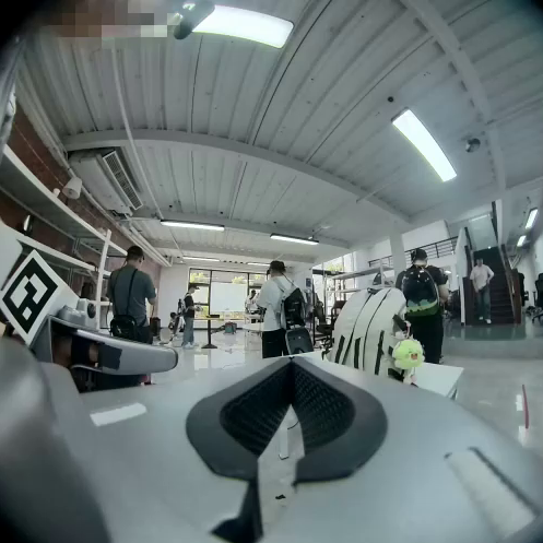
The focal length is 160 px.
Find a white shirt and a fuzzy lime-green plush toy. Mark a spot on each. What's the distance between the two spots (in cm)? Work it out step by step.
White shirt: at (271, 294), depth ≈ 181.9 cm
Fuzzy lime-green plush toy: at (408, 354), depth ≈ 42.7 cm
Gap in the image plane ≈ 59.9 cm
Depth gap = 181.9 - 42.7 = 139.2 cm
Total distance = √(gap in the image plane² + depth gap²) = √(59.9² + 139.2²) = 151.5 cm
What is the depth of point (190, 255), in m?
4.438
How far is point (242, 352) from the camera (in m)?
3.326
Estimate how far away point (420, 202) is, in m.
2.551
